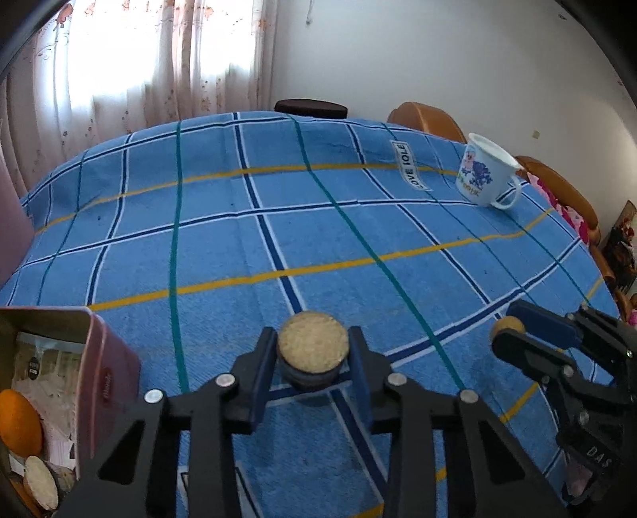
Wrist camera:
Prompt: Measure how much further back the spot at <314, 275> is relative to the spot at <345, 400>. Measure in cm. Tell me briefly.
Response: Close to 5.5 centimetres.

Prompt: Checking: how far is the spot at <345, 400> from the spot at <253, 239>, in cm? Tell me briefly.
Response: 13.7 centimetres

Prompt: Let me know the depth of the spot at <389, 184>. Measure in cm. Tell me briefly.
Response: About 29.1 centimetres from the camera.

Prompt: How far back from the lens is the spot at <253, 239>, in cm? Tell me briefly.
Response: Around 19.0 centimetres.

